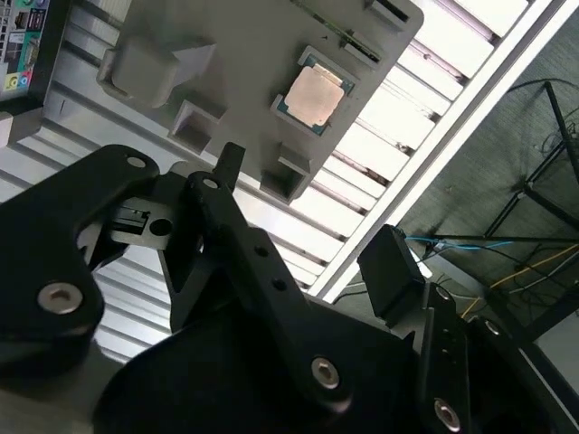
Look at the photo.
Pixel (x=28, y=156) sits 36.5 cm from the camera.
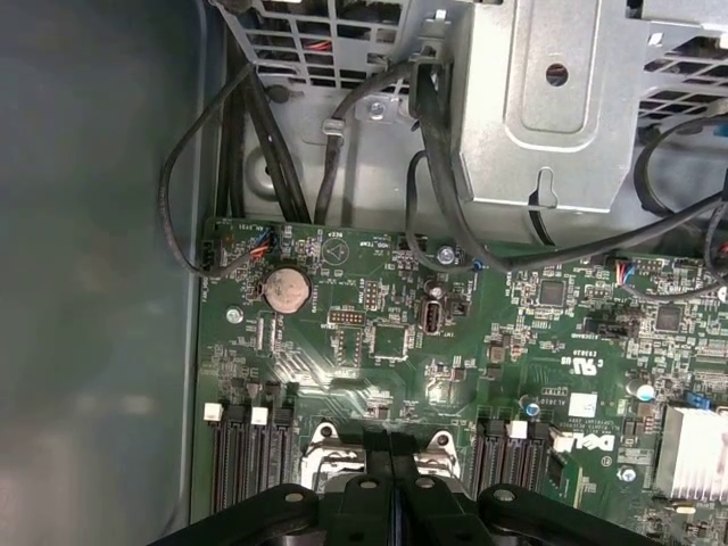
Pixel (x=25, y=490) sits 10.4 cm from the camera.
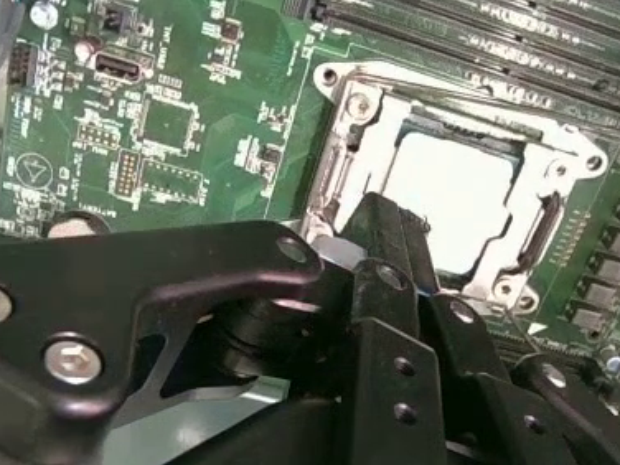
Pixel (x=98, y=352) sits 7.5 cm from the camera.
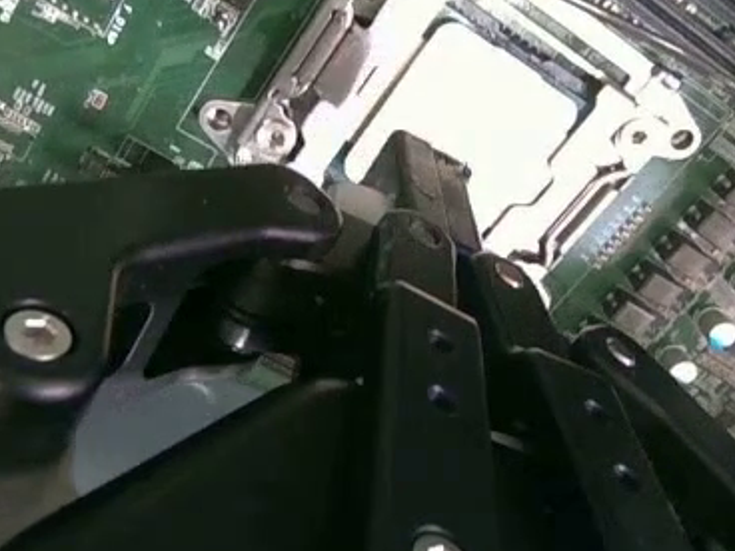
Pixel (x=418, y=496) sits 7.2 cm from the camera.
